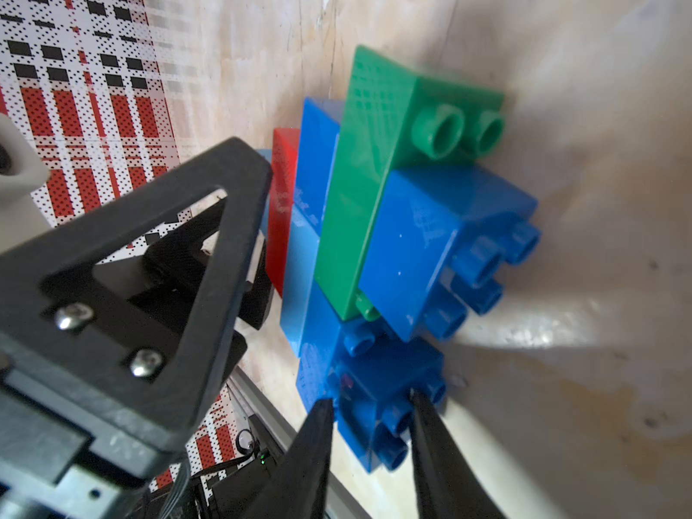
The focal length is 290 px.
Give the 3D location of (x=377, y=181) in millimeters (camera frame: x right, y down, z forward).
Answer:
(8, -17, 66)

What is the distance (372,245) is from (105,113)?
2.175ft

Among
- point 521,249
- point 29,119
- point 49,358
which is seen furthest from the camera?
point 29,119

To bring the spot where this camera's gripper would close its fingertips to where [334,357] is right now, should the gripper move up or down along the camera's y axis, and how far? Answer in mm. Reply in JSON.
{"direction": "up", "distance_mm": 20}

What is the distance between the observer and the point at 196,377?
89 mm

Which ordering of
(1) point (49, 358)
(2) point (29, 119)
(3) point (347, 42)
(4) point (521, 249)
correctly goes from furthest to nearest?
(2) point (29, 119)
(3) point (347, 42)
(1) point (49, 358)
(4) point (521, 249)

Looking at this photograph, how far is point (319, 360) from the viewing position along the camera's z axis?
10.2cm

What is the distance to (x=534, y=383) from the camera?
75mm

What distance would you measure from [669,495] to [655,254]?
0.158 ft

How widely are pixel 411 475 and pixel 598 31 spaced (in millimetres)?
154

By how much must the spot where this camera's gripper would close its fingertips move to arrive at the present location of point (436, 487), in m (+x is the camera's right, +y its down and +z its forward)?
(0.012, -0.002, -0.032)

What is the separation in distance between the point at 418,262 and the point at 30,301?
101 mm

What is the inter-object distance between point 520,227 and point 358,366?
59 mm

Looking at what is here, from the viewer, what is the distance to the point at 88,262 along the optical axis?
0.09 metres

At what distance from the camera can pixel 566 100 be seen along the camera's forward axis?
5.6cm

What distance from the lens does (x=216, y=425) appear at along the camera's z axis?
0.58 m

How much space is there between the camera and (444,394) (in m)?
0.10

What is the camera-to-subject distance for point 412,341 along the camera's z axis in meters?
0.10

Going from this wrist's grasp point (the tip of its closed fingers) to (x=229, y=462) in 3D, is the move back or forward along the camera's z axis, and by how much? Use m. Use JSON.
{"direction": "forward", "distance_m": 0.231}

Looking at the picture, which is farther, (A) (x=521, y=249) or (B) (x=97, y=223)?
(B) (x=97, y=223)

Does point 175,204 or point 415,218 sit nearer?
point 415,218

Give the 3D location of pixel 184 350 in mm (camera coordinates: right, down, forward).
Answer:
(-47, 25, 89)

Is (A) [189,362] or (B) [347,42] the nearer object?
(A) [189,362]

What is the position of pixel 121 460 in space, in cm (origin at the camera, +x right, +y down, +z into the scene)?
(-6.2, 5.3, 8.7)

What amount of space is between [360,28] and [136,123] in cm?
60.8

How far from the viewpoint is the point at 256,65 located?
0.605 feet

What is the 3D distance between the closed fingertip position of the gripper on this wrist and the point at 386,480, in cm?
8.1
